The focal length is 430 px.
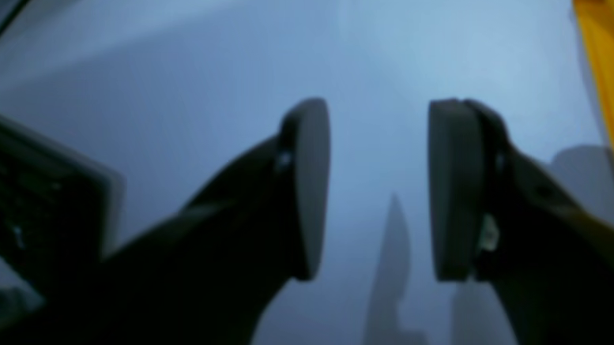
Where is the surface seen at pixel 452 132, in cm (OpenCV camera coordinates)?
(3.2, -0.9, 8.9)

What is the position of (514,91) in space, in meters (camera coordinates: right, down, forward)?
(0.082, -0.032, 0.157)

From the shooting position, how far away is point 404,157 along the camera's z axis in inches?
7.63

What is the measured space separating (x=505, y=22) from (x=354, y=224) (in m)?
0.117

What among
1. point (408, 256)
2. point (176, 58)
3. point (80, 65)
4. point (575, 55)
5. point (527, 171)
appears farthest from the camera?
point (80, 65)

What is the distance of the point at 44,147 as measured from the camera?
1.511 ft

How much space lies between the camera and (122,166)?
1.211 feet

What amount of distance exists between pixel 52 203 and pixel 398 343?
11.47 inches

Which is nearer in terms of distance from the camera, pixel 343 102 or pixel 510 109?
pixel 510 109

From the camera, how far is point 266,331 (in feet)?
0.868

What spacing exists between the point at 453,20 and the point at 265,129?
0.126 m

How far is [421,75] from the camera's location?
186 mm

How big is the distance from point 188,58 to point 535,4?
0.227m

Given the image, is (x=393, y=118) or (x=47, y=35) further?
(x=47, y=35)

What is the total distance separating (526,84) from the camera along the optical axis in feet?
0.504

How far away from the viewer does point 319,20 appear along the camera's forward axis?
8.87 inches

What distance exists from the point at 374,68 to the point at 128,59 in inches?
9.07

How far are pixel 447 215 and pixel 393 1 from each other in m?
0.138

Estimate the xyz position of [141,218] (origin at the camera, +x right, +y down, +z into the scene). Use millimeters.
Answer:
(-121, 34, 354)

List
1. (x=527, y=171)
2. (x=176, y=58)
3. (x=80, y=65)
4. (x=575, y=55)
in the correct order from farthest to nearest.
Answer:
1. (x=80, y=65)
2. (x=176, y=58)
3. (x=575, y=55)
4. (x=527, y=171)

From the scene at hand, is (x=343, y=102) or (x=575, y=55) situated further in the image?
(x=343, y=102)

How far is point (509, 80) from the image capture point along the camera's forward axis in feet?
0.520

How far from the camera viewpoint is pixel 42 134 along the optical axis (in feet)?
1.547
